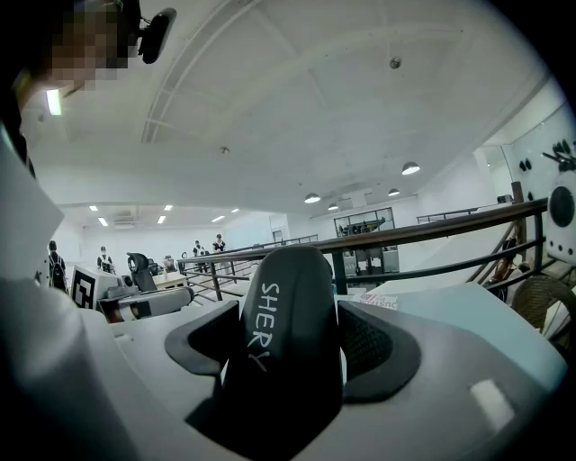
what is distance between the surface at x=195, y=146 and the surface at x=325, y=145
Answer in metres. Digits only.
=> 3.40
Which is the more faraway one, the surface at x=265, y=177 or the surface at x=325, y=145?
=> surface at x=265, y=177
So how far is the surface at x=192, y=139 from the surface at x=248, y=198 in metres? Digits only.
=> 2.22
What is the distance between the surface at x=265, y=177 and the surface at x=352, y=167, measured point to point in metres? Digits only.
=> 3.36
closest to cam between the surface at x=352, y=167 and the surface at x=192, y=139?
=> surface at x=192, y=139
